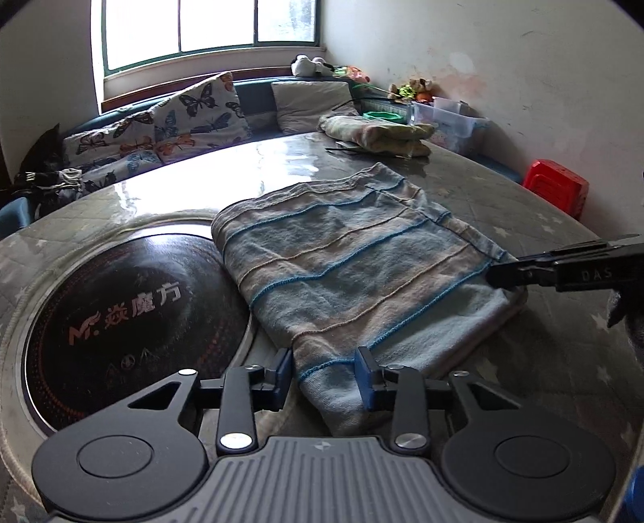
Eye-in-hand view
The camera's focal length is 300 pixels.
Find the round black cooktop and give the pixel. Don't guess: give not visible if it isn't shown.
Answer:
(121, 314)
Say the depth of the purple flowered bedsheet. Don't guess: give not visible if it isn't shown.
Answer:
not visible
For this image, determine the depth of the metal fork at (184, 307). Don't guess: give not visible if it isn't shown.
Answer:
not visible
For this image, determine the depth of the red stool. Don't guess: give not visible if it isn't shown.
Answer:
99.3 cm
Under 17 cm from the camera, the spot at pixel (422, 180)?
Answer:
no
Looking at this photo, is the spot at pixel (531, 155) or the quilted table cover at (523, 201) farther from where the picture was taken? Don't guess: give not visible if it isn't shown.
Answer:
the spot at pixel (531, 155)
